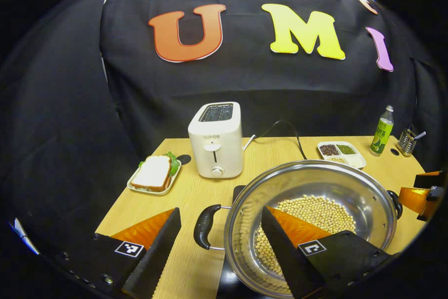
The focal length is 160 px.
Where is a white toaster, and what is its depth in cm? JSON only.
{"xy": [216, 139], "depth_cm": 34.3}
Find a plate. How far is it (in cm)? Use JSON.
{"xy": [157, 193], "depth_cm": 35.1}
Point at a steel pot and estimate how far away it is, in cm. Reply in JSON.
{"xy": [344, 186], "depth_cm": 21.5}
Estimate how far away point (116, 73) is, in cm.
52.5
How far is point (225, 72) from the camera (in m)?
0.536
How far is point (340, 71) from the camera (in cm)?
47.3
